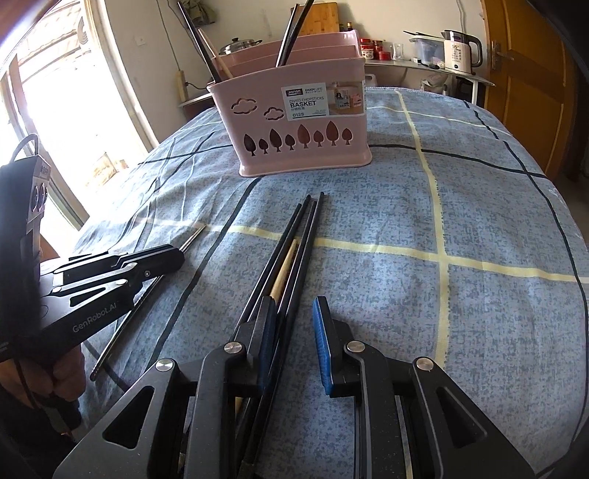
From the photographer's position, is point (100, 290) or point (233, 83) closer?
point (100, 290)

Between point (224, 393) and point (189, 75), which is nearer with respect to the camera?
point (224, 393)

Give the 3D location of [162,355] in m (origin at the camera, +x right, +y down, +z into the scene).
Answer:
(-0.089, 0.073, 0.123)

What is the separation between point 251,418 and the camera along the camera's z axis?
0.296 feet

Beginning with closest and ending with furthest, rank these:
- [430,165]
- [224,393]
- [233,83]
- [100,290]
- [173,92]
[224,393] < [100,290] < [233,83] < [430,165] < [173,92]

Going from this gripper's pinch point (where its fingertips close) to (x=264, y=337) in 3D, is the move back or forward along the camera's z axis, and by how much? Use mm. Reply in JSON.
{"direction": "back", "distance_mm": 43}

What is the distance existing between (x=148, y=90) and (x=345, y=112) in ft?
4.645

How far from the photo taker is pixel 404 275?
4.92 inches

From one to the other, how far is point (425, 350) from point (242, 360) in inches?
3.60

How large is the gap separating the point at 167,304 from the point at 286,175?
0.523 ft

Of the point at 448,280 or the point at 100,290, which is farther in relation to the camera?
the point at 448,280

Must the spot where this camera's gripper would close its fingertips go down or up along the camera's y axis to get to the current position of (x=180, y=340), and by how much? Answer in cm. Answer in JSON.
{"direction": "down", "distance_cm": 2.6}

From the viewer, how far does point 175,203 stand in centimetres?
23.4

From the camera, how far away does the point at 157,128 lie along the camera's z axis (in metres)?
1.071

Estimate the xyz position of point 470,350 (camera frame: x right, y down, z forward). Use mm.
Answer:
(97, 56, 86)

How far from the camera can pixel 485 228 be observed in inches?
5.02

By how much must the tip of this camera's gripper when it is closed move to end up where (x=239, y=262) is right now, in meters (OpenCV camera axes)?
(-0.040, -0.026, 0.031)

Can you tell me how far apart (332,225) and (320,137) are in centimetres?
9.6

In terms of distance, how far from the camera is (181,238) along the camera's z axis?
19.0 centimetres

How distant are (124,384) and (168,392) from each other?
4.57 inches

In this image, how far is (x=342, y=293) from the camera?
0.129 meters

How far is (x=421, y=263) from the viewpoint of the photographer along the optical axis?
0.417 feet

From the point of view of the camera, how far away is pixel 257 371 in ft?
0.228

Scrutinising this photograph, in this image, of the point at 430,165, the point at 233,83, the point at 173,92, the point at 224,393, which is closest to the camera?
the point at 224,393

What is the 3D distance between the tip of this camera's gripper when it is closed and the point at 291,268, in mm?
29

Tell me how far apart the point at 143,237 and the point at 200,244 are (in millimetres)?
88

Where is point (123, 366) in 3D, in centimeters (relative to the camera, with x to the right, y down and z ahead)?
(-13.0, 9.1, 11.8)
